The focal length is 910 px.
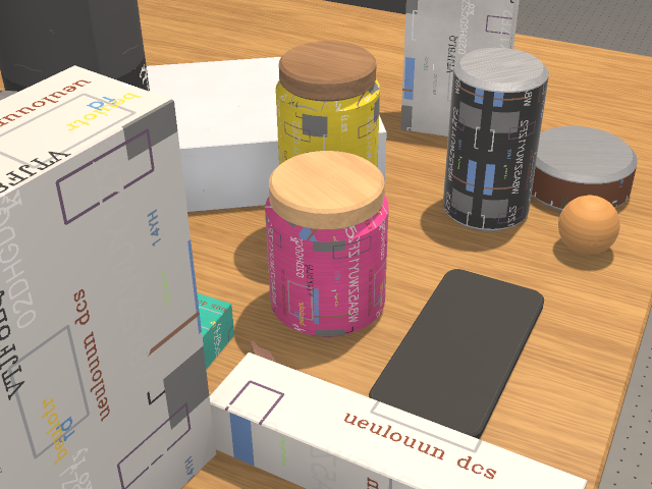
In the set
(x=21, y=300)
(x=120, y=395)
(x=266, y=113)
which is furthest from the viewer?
(x=266, y=113)

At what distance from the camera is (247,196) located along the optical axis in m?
0.707

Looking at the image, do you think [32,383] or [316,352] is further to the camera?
[316,352]

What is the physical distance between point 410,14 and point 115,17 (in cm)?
29.4

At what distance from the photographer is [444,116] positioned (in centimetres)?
78.9

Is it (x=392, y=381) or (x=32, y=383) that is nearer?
(x=32, y=383)

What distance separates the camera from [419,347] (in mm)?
568

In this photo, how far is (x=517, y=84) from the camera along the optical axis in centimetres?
61.2

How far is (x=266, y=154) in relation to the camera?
2.255ft

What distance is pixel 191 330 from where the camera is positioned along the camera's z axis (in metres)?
0.449

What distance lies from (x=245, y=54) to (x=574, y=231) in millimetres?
442

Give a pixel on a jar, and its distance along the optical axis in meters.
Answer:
[327, 242], 0.538 meters

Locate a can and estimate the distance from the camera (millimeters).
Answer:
(582,166), 691 millimeters

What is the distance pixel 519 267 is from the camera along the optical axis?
647mm

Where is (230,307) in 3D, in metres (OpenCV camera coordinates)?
(-0.060, 0.040, 0.575)

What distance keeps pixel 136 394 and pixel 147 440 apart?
3.3cm

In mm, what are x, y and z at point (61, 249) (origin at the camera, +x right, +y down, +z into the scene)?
(-103, 2, 356)

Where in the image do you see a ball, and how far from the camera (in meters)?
(589, 225), 0.631 meters

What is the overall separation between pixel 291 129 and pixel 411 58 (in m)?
0.208

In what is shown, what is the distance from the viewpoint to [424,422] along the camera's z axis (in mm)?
479
